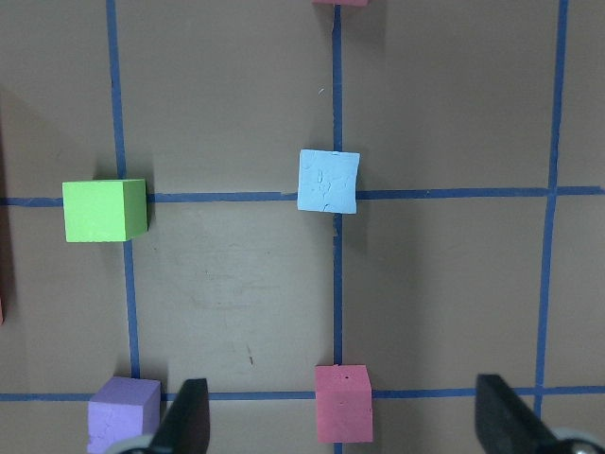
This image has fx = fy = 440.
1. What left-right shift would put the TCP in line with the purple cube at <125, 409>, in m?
left: 0.207 m
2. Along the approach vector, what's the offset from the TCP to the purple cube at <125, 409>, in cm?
28.9 cm
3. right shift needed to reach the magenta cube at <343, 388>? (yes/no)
yes
